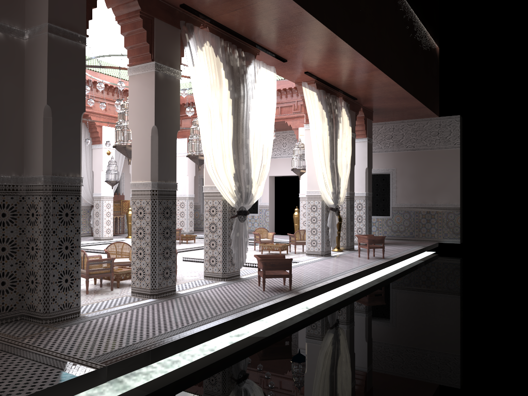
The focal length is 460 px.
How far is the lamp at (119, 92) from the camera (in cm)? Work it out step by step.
Opposite edges: (120, 70), (116, 111)
Real size: about 34.8 cm
Size in pixels = sqrt((120 - 116)^2 + (111 - 70)^2) = 41 px
Distance from the camera = focal length * real size / size in pixels = 460 * 34.8 / 41 = 390.4 cm
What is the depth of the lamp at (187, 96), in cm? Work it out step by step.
Opposite edges: (185, 83), (190, 117)
Real size: about 31.2 cm
Size in pixels = sqrt((190 - 185)^2 + (117 - 83)^2) = 34 px
Distance from the camera = focal length * real size / size in pixels = 460 * 31.2 / 34 = 422.1 cm
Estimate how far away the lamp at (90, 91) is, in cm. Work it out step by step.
Opposite edges: (88, 79), (91, 107)
Real size: about 33.5 cm
Size in pixels = sqrt((91 - 88)^2 + (107 - 79)^2) = 28 px
Distance from the camera = focal length * real size / size in pixels = 460 * 33.5 / 28 = 550.4 cm
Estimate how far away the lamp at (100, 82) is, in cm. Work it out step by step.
Opposite edges: (98, 56), (99, 91)
Real size: about 36.2 cm
Size in pixels = sqrt((99 - 98)^2 + (91 - 56)^2) = 35 px
Distance from the camera = focal length * real size / size in pixels = 460 * 36.2 / 35 = 475.8 cm
